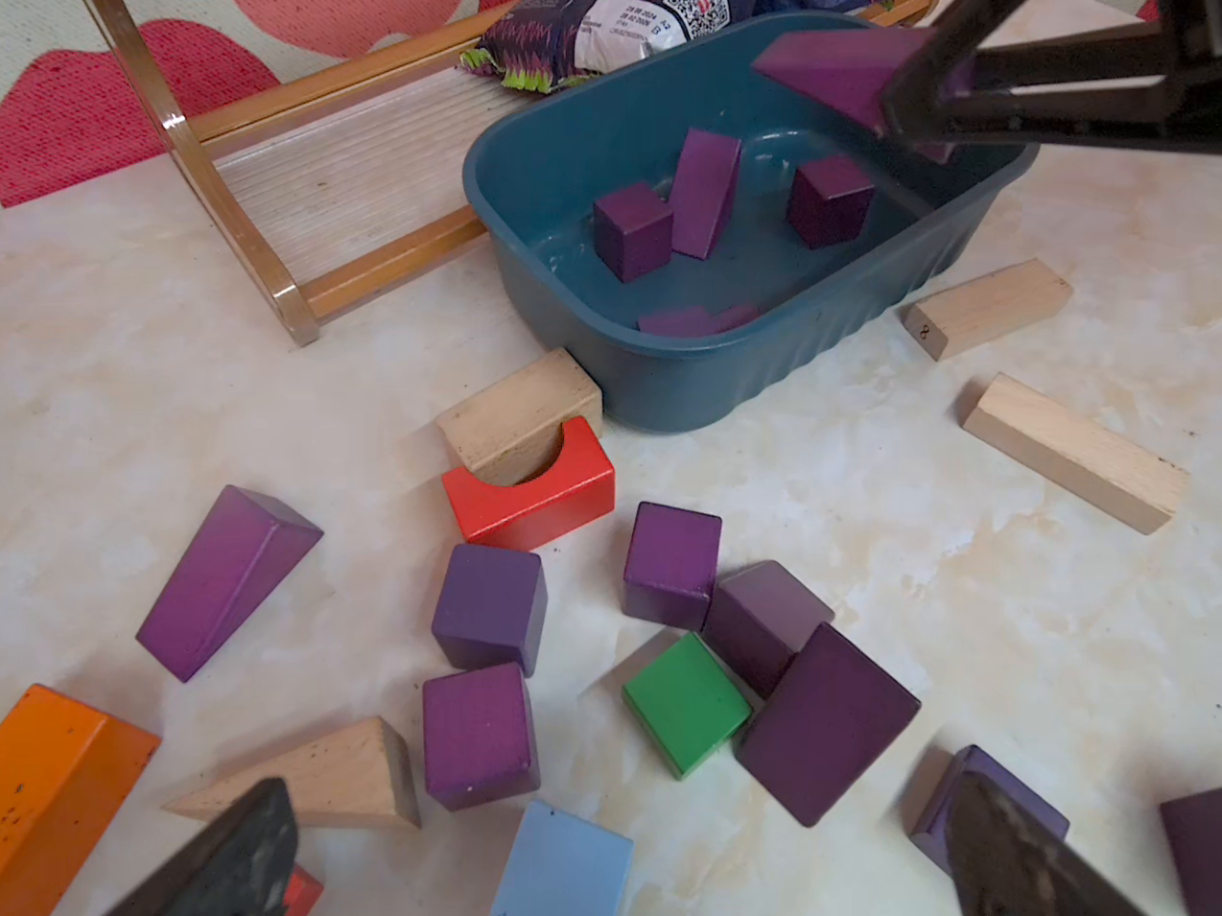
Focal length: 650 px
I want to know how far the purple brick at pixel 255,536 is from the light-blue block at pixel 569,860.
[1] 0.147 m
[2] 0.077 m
[1]
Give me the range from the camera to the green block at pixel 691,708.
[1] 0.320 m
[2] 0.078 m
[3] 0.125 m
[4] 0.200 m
[4]
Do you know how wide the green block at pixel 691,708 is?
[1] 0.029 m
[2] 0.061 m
[1]
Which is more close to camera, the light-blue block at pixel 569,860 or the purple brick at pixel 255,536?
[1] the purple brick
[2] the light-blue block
[2]
